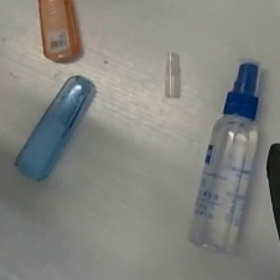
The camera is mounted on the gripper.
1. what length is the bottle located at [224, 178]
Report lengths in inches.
5.1
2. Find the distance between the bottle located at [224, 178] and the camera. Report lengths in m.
0.321
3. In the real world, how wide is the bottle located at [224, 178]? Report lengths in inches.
1.3
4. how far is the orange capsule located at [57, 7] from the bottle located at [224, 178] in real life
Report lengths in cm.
17.8
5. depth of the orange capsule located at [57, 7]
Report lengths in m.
0.372
